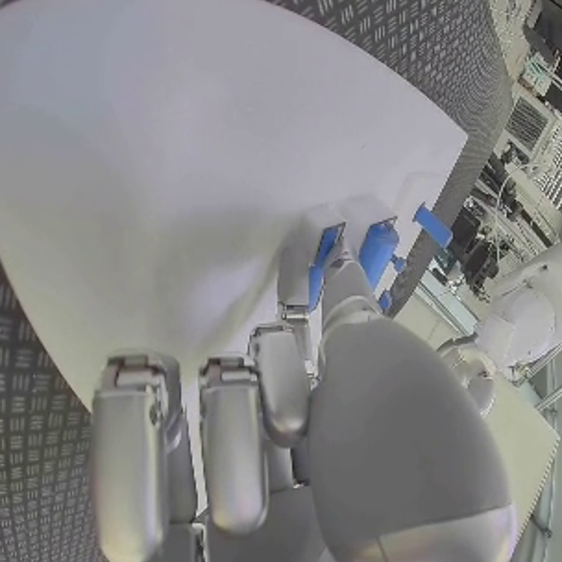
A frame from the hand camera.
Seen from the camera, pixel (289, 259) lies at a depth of 13.3 cm.
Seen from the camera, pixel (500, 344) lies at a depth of 24.4 cm.
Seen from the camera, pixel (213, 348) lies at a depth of 13.0 cm.
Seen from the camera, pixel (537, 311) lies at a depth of 21.0 cm.
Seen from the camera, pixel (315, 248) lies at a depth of 12.6 cm.
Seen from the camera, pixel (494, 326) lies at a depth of 25.4 cm.
